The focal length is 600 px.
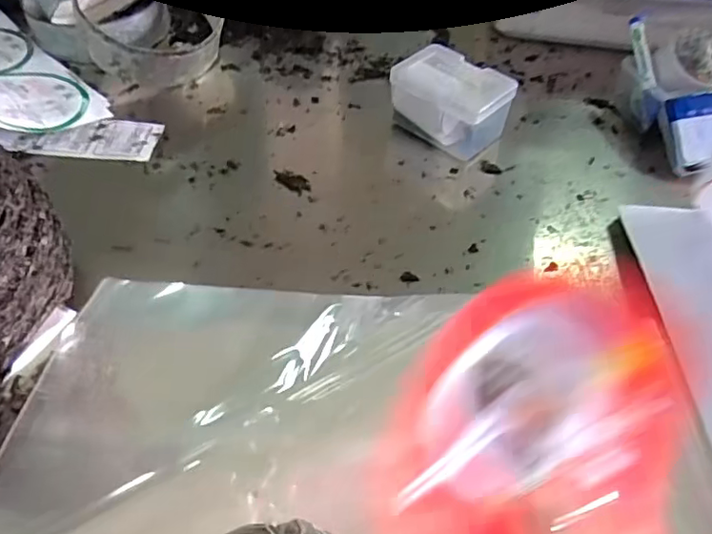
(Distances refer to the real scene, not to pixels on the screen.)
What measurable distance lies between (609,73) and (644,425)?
0.738 m

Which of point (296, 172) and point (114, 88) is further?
point (114, 88)

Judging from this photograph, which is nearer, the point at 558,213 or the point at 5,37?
the point at 558,213

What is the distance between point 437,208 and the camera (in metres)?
0.660

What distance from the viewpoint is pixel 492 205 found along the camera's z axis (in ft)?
2.194

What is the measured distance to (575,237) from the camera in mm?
634

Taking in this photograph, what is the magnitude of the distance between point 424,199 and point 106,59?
0.423 m

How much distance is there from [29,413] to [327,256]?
0.288 meters

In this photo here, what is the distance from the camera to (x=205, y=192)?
0.658 meters

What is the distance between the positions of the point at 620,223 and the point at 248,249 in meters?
0.391

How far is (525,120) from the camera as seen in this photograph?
2.526 ft

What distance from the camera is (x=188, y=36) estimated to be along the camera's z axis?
0.882 meters

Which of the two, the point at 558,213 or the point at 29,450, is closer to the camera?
the point at 29,450

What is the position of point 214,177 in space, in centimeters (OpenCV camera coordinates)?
(-15.7, -9.9, 67.6)

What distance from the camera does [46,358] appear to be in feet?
1.660

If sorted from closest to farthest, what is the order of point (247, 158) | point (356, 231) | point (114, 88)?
point (356, 231)
point (247, 158)
point (114, 88)

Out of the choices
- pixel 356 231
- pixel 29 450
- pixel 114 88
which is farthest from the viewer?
pixel 114 88

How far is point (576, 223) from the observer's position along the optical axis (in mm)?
647

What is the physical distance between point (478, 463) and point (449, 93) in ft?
1.806

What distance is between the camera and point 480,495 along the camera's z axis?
0.193 metres

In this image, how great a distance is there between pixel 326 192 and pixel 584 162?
1.026 feet

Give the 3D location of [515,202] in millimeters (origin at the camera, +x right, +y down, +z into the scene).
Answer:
(178, -72, 669)

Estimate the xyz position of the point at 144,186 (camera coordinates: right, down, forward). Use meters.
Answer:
(-0.229, -0.087, 0.662)
